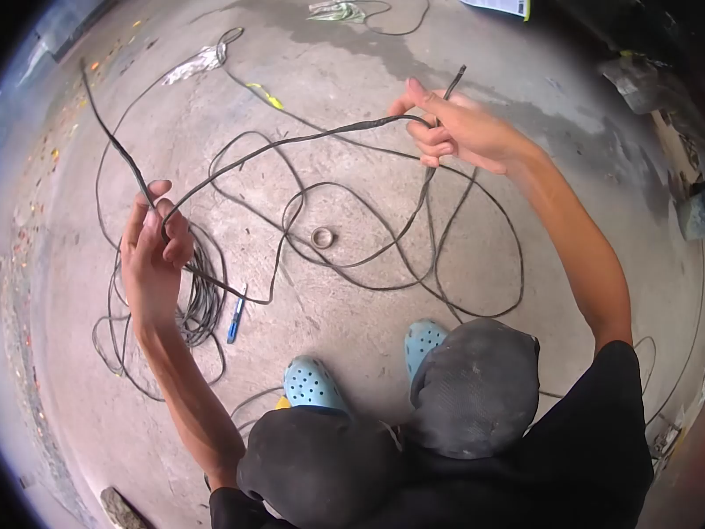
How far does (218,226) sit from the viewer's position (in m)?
0.65

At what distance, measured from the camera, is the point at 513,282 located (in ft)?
2.12

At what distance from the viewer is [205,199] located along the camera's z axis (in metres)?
0.65

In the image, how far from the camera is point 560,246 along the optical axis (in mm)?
241

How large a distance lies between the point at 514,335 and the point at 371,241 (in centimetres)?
48.4

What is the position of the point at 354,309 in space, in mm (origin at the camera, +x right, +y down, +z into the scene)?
(4, 105, 634)

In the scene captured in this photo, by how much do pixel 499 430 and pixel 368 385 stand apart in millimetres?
484

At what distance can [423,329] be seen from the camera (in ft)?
1.89

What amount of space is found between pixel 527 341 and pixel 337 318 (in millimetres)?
477

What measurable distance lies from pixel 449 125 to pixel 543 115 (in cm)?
90.2

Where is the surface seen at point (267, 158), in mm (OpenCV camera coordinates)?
(-235, -287, 677)

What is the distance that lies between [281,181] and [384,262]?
33.7 cm

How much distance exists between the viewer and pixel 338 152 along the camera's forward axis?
26.99 inches

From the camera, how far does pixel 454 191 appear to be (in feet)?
2.22

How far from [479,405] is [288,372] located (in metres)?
0.48

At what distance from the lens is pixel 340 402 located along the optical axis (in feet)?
1.86

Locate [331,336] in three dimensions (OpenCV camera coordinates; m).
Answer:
(-0.051, 0.168, 0.621)

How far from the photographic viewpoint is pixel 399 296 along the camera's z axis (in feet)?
2.09

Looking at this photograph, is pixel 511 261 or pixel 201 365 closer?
pixel 201 365
